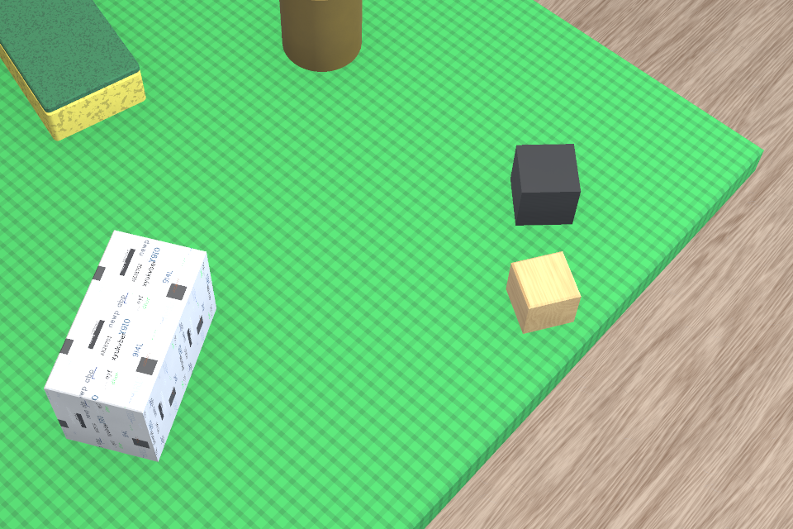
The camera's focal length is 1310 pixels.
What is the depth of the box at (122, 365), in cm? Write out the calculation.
Actual span ≈ 13.5 cm
Endpoints: (93, 445), (169, 243)
Span in the image = √((169 − 93)² + (445 − 243)²) = 216 px
Depth = focal length × actual span / span in the image = 1310 × 13.5 / 216 = 81.9 cm
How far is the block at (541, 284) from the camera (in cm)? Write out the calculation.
Actual span ≈ 4.8 cm
Endpoints: (535, 258), (551, 326)
Span in the image = √((551 − 535)² + (326 − 258)²) = 70 px
Depth = focal length × actual span / span in the image = 1310 × 4.8 / 70 = 89.8 cm
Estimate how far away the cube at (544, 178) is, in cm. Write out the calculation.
Actual span ≈ 5.6 cm
Endpoints: (544, 145), (546, 224)
Span in the image = √((546 − 544)² + (224 − 145)²) = 79 px
Depth = focal length × actual span / span in the image = 1310 × 5.6 / 79 = 92.9 cm
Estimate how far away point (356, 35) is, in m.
0.978
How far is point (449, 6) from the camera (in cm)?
103.0
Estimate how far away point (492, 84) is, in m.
0.989
